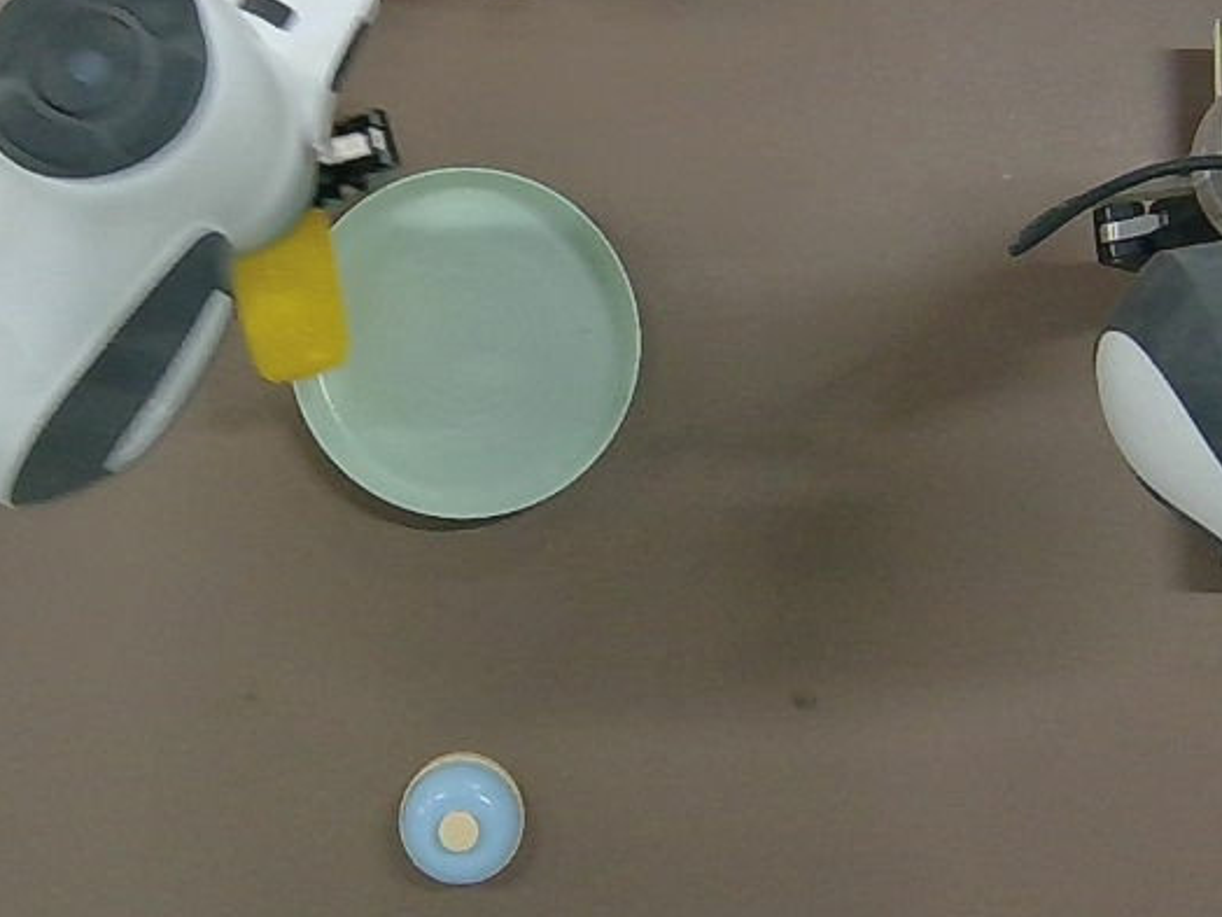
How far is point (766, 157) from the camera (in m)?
0.86
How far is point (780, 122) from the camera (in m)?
0.87
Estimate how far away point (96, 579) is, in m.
0.84
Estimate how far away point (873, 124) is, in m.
0.87
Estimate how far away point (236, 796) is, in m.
0.83
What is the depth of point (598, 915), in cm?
82.4
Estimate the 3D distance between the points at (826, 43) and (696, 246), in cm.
13.5
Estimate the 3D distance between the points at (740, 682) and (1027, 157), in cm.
32.1
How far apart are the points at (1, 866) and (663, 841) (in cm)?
34.4
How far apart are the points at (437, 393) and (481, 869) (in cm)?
24.4
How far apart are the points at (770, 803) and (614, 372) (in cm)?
24.0
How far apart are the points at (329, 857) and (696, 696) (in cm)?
20.8
